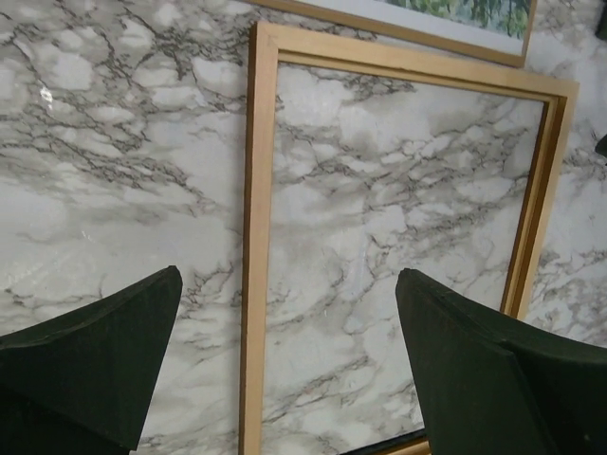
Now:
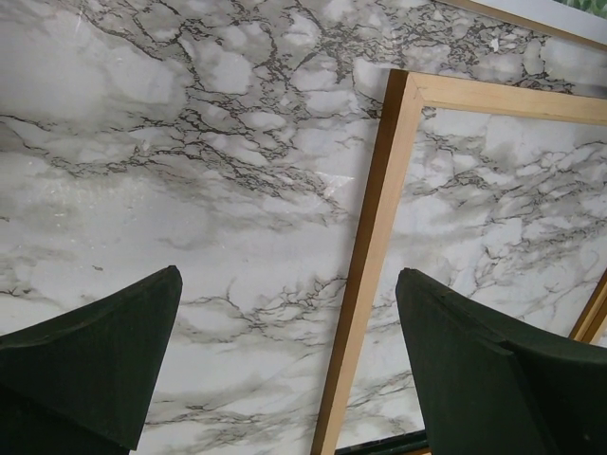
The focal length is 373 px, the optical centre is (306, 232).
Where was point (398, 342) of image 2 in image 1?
[303, 343]
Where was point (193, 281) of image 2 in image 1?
[61, 278]
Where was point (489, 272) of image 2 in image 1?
[383, 262]
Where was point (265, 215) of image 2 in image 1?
[127, 207]
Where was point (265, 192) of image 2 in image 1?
[124, 184]
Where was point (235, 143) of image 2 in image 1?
[86, 136]
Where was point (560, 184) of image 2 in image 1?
[429, 171]
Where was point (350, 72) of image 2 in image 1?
[190, 70]
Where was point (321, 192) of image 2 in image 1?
[184, 183]
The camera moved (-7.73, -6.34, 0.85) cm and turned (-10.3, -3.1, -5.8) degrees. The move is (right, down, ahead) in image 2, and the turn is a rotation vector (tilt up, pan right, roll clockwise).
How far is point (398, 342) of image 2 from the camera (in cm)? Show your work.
Same point in image 1: (303, 343)
Lens distortion: small
Corrected for the turn = (303, 343) rotated by (10.3, 3.1, 5.8) degrees = (315, 273)
Disparity in x = 315 - 398 = -83 px
Pixels from centre = 315 - 306 = 9 px
Depth = (focal length * move right - pixels from centre * move ahead) / disparity = (373 * (-7.73) - 9 * 0.85) / (-83) = (-2883.29 - 7.65) / (-83) = -2890.94 / (-83) = 34.8 cm
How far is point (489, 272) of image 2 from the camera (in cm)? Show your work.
Same point in image 1: (383, 262)
Lens distortion: small
Corrected for the turn = (383, 262) rotated by (10.3, 3.1, 5.8) degrees = (404, 204)
Disparity in x = 404 - 489 = -85 px
Pixels from centre = 404 - 306 = 98 px
Depth = (focal length * move right - pixels from centre * move ahead) / disparity = (373 * (-7.73) - 98 * 0.85) / (-85) = (-2883.29 - 83.3) / (-85) = -2966.59 / (-85) = 34.9 cm
